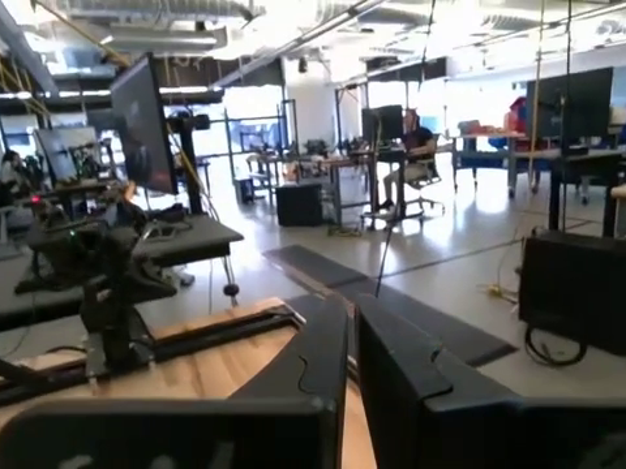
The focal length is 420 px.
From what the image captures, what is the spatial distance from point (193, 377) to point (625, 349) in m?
2.51

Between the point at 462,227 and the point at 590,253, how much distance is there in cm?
284.6

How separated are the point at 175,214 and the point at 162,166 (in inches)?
16.34

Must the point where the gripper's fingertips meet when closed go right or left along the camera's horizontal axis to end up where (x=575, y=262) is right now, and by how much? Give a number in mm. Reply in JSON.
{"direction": "right", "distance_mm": 1503}

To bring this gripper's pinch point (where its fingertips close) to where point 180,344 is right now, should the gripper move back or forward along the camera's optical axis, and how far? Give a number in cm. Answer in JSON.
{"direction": "forward", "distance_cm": 80.4}

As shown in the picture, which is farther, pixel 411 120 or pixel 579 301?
pixel 411 120

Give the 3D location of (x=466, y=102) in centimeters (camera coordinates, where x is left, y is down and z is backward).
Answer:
(-214.2, -185.2, -592.0)

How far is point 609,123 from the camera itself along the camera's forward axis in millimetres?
2731

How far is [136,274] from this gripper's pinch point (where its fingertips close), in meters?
0.65

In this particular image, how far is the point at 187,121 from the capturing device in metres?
1.48

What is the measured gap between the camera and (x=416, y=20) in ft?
17.98

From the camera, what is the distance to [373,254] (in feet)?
14.50

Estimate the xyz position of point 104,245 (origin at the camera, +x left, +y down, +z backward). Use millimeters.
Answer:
(330, 18, -670)

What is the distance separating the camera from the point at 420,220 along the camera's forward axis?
5666 millimetres

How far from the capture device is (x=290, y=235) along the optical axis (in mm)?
5372

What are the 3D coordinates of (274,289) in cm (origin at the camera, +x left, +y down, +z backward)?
(33.2, 47.7, -365.6)

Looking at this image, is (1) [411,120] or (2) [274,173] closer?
(1) [411,120]

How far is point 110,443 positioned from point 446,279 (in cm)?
382.7

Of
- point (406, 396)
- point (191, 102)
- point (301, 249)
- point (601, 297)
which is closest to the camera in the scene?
point (406, 396)

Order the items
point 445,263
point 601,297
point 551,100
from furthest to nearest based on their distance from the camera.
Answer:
point 445,263 > point 551,100 > point 601,297

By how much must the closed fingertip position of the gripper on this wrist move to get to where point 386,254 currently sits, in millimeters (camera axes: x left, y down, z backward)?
(-750, 190, -4286)

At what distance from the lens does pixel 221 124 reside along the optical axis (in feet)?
19.59

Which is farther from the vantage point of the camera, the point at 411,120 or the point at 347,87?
the point at 347,87

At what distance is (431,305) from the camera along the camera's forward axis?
317.4 centimetres

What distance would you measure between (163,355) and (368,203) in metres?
4.96

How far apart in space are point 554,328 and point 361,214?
10.434ft

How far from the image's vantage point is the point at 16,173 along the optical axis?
3.98 meters
